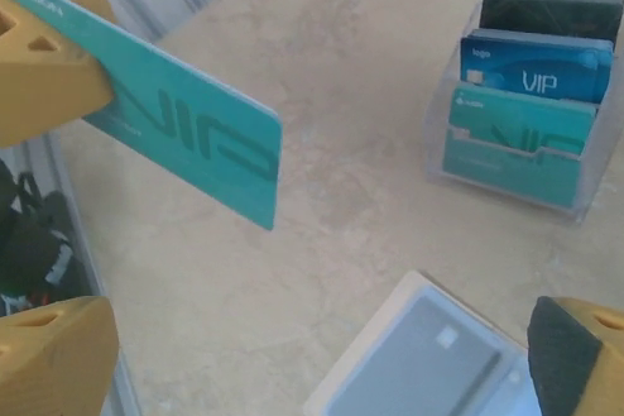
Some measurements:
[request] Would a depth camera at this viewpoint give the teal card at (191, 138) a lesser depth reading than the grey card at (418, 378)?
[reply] yes
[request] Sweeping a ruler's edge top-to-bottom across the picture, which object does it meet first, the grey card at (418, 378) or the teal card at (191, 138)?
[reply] the teal card
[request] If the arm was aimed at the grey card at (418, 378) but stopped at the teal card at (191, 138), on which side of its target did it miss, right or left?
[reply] left
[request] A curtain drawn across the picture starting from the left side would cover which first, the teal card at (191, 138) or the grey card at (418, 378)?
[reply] the teal card
